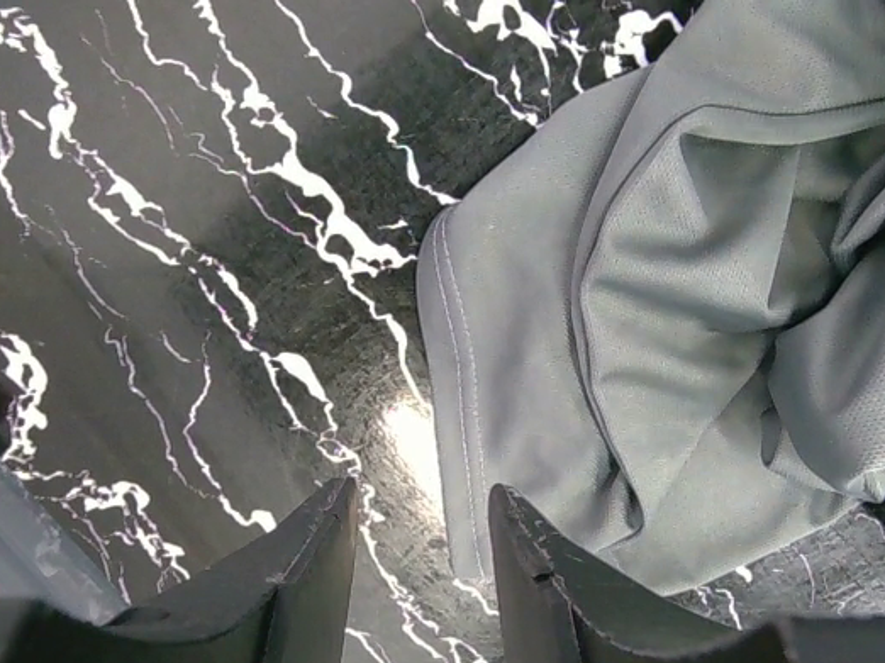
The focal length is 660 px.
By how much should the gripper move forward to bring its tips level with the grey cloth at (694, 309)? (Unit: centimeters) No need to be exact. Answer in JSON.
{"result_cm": 9}
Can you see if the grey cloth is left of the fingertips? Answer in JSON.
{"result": false}
